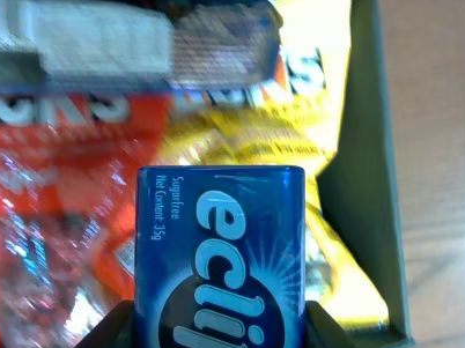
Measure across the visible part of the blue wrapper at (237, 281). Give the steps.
True size ≈ 3.5 cm
Edges: (135, 281), (303, 281)
Size in pixels = 303 − 135 = 168 px
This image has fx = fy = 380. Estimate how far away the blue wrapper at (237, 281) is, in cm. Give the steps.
Depth = focal length × true size / size in pixels = 380 × 3.5 / 168 = 7.9 cm
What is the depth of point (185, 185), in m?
0.080
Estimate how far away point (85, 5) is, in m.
0.117
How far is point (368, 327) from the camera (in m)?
0.174
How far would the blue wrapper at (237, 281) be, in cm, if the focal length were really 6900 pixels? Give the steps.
Depth = focal length × true size / size in pixels = 6900 × 3.5 / 168 = 143.8 cm
